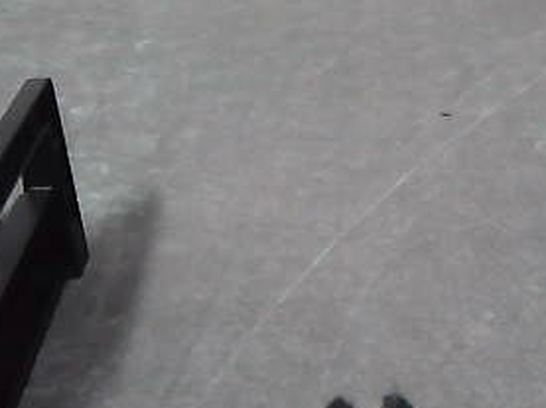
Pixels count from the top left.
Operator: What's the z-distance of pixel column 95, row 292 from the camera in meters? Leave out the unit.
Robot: 0.342
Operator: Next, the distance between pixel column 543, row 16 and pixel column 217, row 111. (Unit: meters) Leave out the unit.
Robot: 0.232
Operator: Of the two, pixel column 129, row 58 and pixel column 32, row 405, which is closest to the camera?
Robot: pixel column 32, row 405
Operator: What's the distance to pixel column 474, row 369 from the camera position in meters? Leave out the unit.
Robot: 0.295
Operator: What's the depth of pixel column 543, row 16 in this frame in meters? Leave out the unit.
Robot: 0.555
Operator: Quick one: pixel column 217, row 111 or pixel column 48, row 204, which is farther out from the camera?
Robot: pixel column 217, row 111
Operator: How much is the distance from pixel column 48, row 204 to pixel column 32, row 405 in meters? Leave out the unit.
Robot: 0.071
